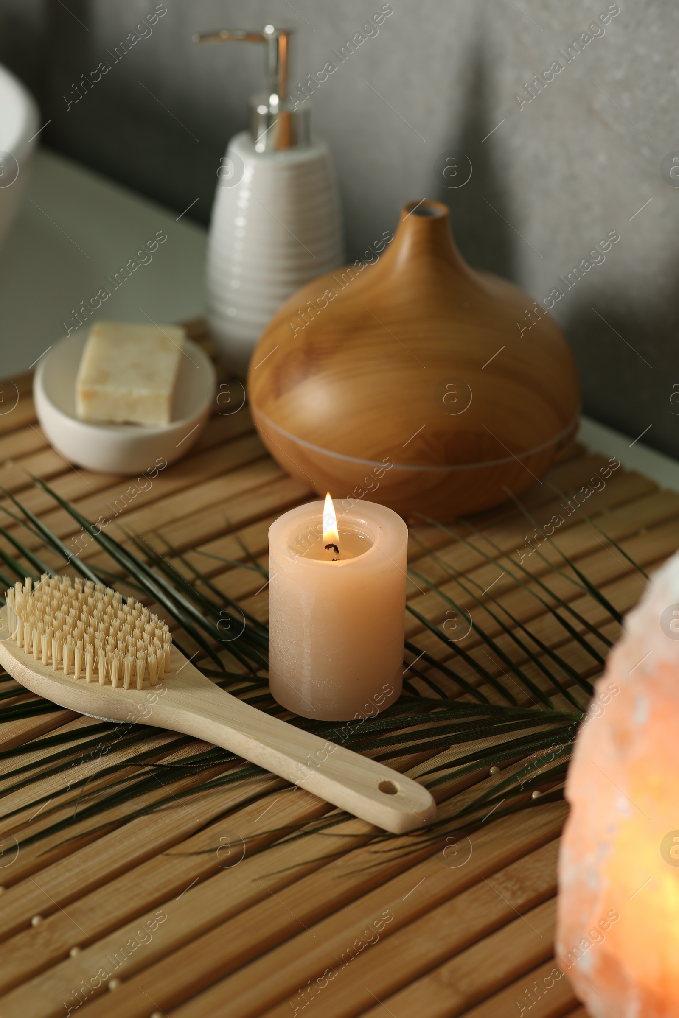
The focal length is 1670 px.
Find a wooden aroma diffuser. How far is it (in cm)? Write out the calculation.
Position in the image: (413, 379)
Endpoints: (251, 367), (578, 394)
Span in the image = √((578 - 251)² + (394 - 367)²) = 328 px
Real span ≈ 15.4 cm
Depth = focal length · real span / span in the image = 1670 · 15.4 / 328 = 78.4 cm
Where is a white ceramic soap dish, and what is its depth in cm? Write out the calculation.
Position in the image: (120, 437)
Endpoints: (37, 410), (208, 416)
Span in the image = √((208 - 37)² + (416 - 410)²) = 171 px
Real span ≈ 8.6 cm
Depth = focal length · real span / span in the image = 1670 · 8.6 / 171 = 84.0 cm
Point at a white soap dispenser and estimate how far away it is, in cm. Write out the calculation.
Position in the image: (268, 211)
Endpoints: (243, 376), (289, 31)
Span in the image = √((289 - 243)² + (376 - 31)²) = 348 px
Real span ≈ 18.7 cm
Depth = focal length · real span / span in the image = 1670 · 18.7 / 348 = 89.7 cm
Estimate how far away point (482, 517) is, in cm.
82.0
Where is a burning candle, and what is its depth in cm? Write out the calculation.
Position in the image: (336, 609)
Endpoints: (328, 495), (332, 719)
Span in the image = √((332 - 328)² + (719 - 495)²) = 224 px
Real span ≈ 9.0 cm
Depth = focal length · real span / span in the image = 1670 · 9.0 / 224 = 67.1 cm
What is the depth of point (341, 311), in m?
0.798
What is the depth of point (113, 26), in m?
1.148
